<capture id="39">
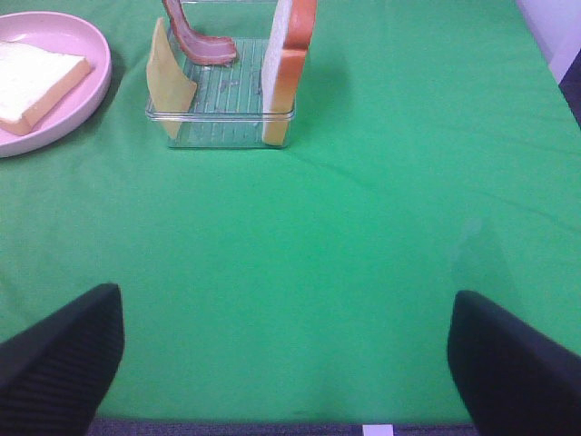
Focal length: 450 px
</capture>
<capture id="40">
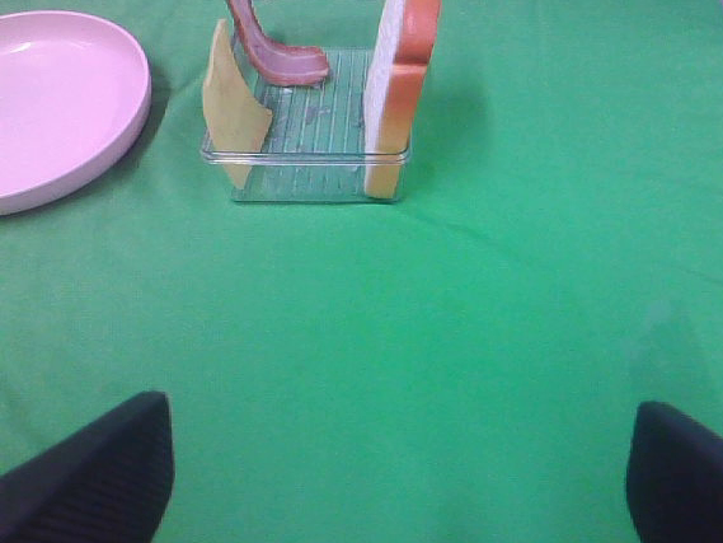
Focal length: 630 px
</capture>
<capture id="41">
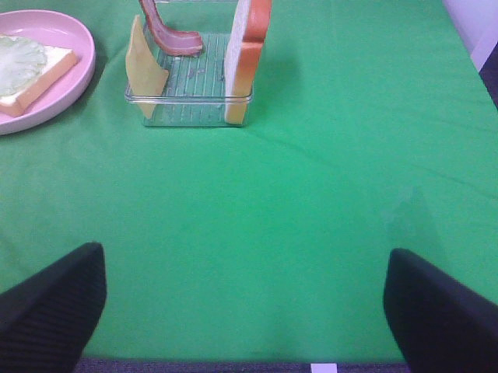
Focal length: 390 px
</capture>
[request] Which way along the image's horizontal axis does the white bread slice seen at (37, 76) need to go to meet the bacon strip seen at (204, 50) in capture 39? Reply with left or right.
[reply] right
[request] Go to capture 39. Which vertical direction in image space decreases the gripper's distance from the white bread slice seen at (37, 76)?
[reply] up
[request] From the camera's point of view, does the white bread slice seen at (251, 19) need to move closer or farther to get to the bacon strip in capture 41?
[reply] farther
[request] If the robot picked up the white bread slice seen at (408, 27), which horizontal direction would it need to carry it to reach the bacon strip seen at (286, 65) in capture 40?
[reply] left
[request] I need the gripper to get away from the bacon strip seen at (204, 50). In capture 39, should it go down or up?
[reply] down
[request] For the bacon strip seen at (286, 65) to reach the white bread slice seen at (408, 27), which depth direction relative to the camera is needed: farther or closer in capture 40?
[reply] closer
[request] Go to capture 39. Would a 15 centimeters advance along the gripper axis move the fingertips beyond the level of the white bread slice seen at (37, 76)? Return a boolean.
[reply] false
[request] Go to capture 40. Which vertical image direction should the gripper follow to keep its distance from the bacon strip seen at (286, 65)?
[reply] down
